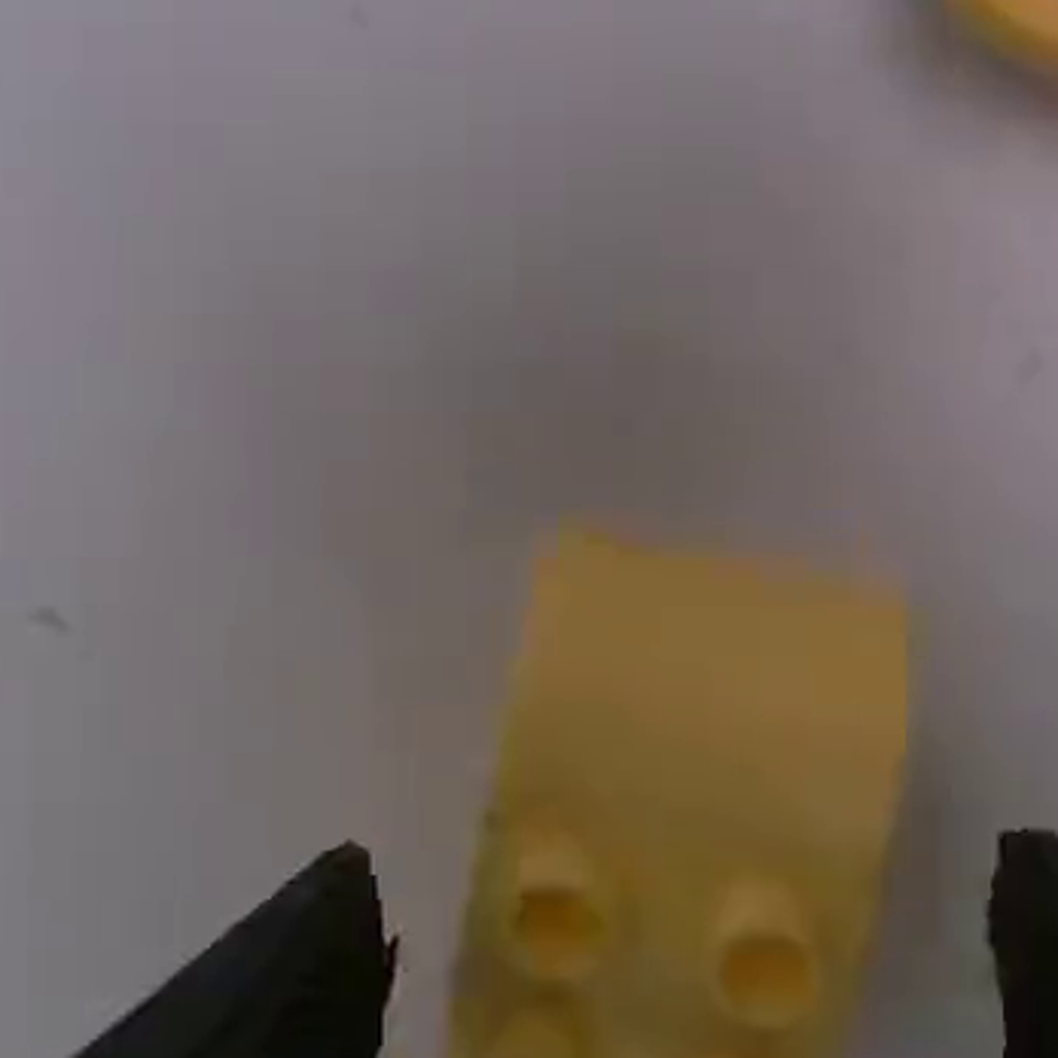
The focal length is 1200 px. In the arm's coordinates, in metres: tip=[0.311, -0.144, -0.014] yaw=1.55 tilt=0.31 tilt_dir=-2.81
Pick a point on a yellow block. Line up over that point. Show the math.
Yellow block: at (690, 751)
Spot straight below the gripper: (693, 904)
Gap right in the image ~ 0.001 m
Gap up in the image ~ 0.015 m
Image right, in the arm's axes = (cos(yaw), sin(yaw)) = (cos(1.55), sin(1.55)) = (0.021, 1.000)
Image up, in the arm's axes = (-sin(yaw), cos(yaw)) = (-1.000, 0.021)
Move = gap right * image right + gap up * image up = 0.001 * (0.021, 1.000) + 0.015 * (-1.000, 0.021) = (-0.015, 0.001) m
Target = tip + move = (0.311, -0.144) + (-0.015, 0.001) = (0.296, -0.143) m
Distance to move = sqrt((-0.015)**2 + 0.001**2) = 0.015 m
Lined up before moving (within 0.02 m)? 0.015 < 0.02, so yes
